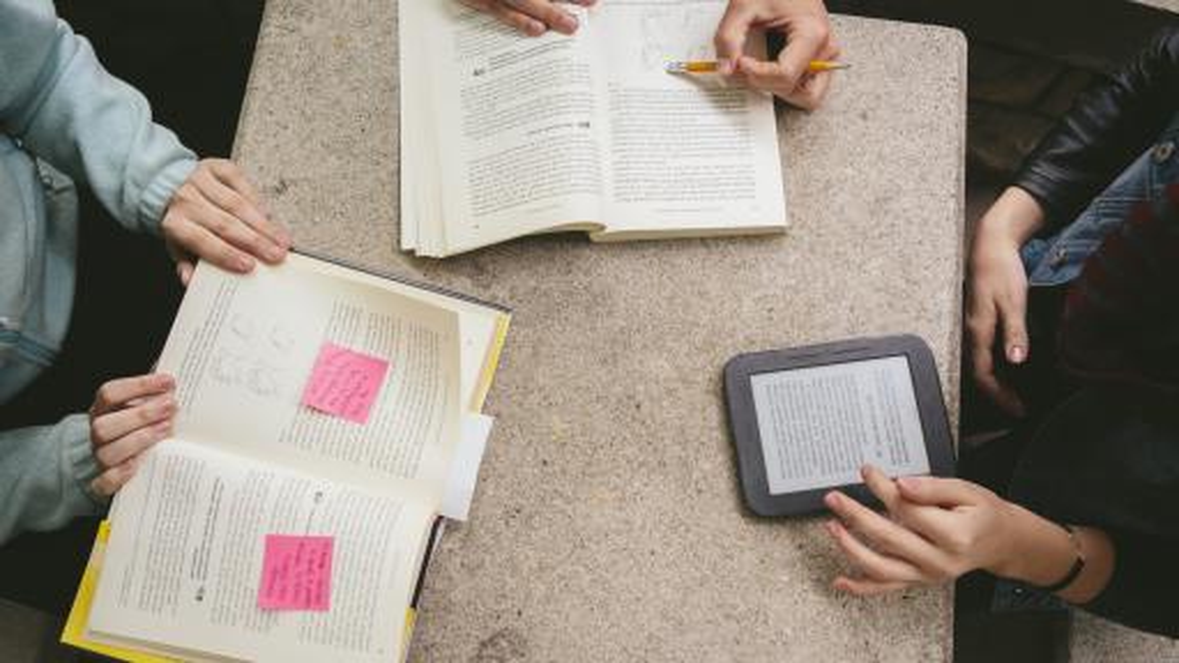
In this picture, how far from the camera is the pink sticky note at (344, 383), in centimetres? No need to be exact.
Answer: 89 centimetres.
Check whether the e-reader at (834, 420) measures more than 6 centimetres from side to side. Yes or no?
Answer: Yes.
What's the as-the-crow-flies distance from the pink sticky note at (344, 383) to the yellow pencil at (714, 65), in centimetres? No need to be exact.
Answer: 39 centimetres.
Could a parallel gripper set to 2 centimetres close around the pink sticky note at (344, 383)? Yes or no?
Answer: No.
